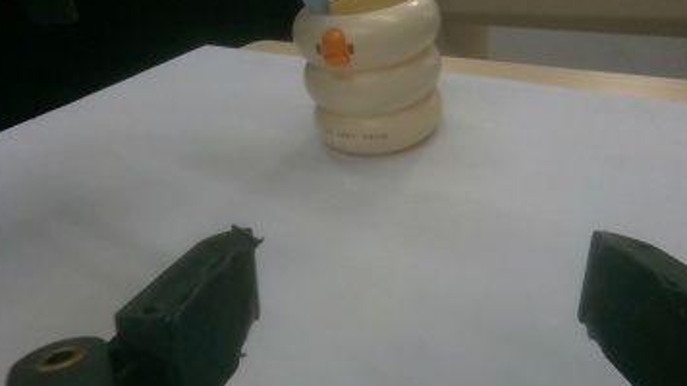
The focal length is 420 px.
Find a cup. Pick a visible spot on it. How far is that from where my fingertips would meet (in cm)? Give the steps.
Where the fingertips would meet: pixel (412, 254), depth ≈ 11.2 cm
Cup: pixel (363, 43), depth ≈ 26.2 cm
Ahead = object depth - fingertip depth = 26.2 - 11.2 = 15.0 cm
Right of the fingertips ≈ -1.8 cm
Down from the fingertips ≈ -12.1 cm
Straight-line distance = sqrt(ahead^2 + right^2 + down^2) = sqrt(15.0^2 + (-1.8)^2 + (-12.1)^2) = 19.4 cm
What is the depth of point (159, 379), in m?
0.06
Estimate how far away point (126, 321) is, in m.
0.06
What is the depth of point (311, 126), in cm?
36.8
